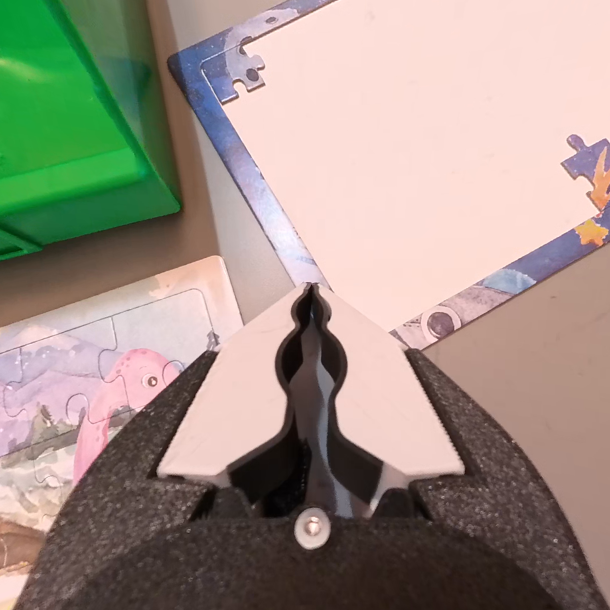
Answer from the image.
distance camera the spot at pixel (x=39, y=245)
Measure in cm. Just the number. 14.1
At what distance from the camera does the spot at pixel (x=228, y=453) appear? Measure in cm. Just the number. 6.6
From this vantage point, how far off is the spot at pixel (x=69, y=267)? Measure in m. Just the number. 0.169
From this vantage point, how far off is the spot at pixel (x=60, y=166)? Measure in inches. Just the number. 4.9
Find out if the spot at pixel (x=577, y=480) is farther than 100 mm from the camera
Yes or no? Yes.
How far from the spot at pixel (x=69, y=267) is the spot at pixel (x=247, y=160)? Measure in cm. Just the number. 10.7
